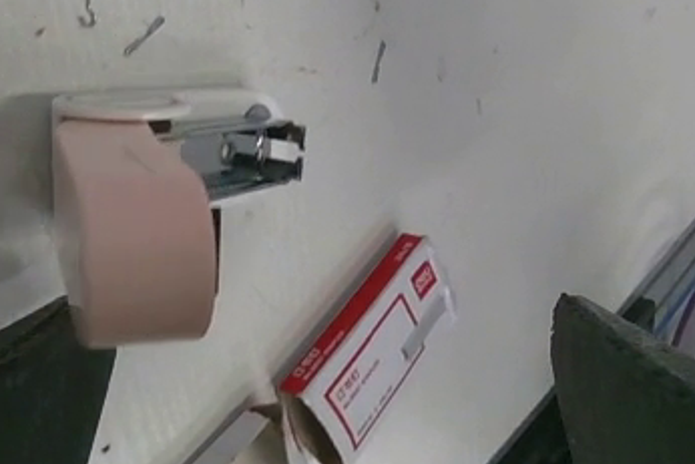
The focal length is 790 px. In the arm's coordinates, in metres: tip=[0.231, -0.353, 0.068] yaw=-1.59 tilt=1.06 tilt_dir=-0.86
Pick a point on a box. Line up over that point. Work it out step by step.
Box: pixel (354, 368)
Where the gripper would land: (151, 261)
Offset right in the picture ≈ 0.060 m
Offset up in the picture ≈ -0.045 m
Picture right, in the arm's axes = (cos(yaw), sin(yaw)) = (cos(-1.59), sin(-1.59)) = (-0.019, -1.000)
Picture up, in the arm's axes = (-sin(yaw), cos(yaw)) = (1.000, -0.019)
Move = offset right × picture right + offset up × picture up = 0.060 × (-0.019, -1.000) + (-0.045) × (1.000, -0.019) = (-0.046, -0.059) m
New position = tip + move = (0.231, -0.353) + (-0.046, -0.059) = (0.185, -0.412) m
Distance to move = √((-0.046)² + (-0.059)²) = 0.075 m
Lined up before the move (within 0.02 m)? 0.075 ≥ 0.02, so no
